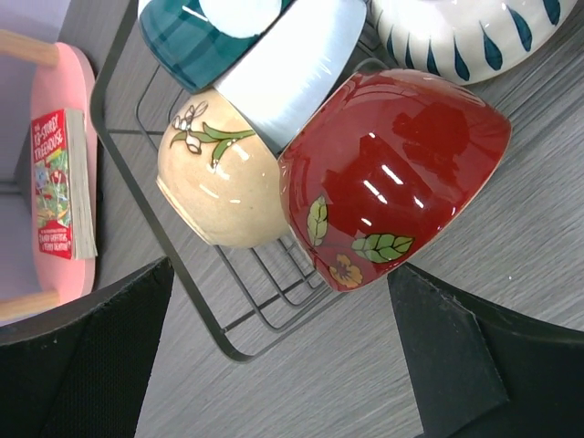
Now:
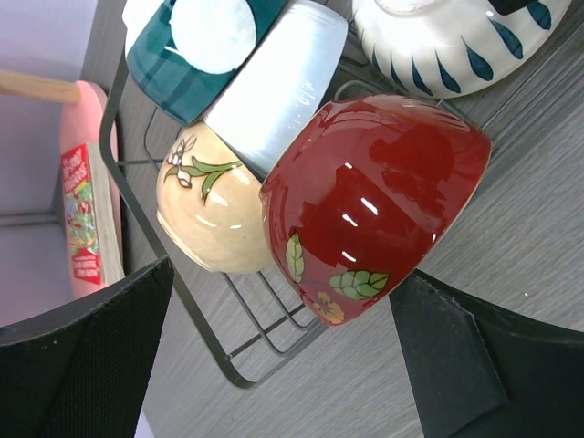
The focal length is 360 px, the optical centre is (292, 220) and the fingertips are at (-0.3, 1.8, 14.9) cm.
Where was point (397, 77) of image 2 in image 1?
[411, 61]
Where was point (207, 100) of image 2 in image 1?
[223, 66]
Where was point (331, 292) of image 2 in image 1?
[352, 255]
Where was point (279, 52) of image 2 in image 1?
[303, 22]
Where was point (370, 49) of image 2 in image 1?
[387, 31]
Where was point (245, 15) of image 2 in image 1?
out of view
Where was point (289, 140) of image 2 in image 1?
[312, 110]
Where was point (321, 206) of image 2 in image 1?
[344, 174]
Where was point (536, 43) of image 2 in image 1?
[543, 37]
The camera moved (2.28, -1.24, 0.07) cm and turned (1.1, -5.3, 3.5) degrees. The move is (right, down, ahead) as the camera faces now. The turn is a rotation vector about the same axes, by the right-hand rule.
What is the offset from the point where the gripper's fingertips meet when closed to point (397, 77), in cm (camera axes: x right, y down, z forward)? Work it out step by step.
In image 1: (411, 61)
Lens distortion: small
Corrected for the turn = (411, 61) rotated by (-1.1, 5.3, -3.5) degrees = (438, 56)
Parallax in x = 438 - 397 = 41 px
Pixels from centre = 438 - 292 = 146 px
Depth = (focal length * move right - pixels from centre * move ahead) / parallax = (360 * 2.28 - 146 * 0.07) / 41 = (820.8 - 10.22) / 41 = 810.58 / 41 = 19.8 cm
Right of the camera = (x - centre x) * depth / focal length = (397 - 292) * 19.8 / 360 = 5.8 cm
Down from the camera = (y - centre y) * depth / focal length = (77 - 220) * 19.8 / 360 = -7.9 cm
From the fingertips = (right, down, depth) - fingertips = (5.8, -7.9, 19.8) - (-0.3, 1.8, 14.9) = (6.1, -9.7, 4.9) cm
Between the fingers? no
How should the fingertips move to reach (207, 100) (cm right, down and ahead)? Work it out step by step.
In image 1: (223, 66)
Lens distortion: small
Corrected for the turn = (223, 66) rotated by (-1.1, 5.3, -3.5) degrees = (249, 80)
Parallax in x = 249 - 207 = 42 px
Pixels from centre = 249 - 292 = -43 px
Depth = (focal length * move right - pixels from centre * move ahead) / parallax = (360 * 2.28 - (-43) * 0.07) / 42 = (820.8 - (-3.01)) / 42 = 823.81 / 42 = 19.6 cm
Right of the camera = (x - centre x) * depth / focal length = (207 - 292) * 19.6 / 360 = -4.6 cm
Down from the camera = (y - centre y) * depth / focal length = (100 - 220) * 19.6 / 360 = -6.5 cm
From the fingertips = (right, down, depth) - fingertips = (-4.6, -6.5, 19.6) - (-0.3, 1.8, 14.9) = (-4.3, -8.3, 4.7) cm
Between the fingers? no
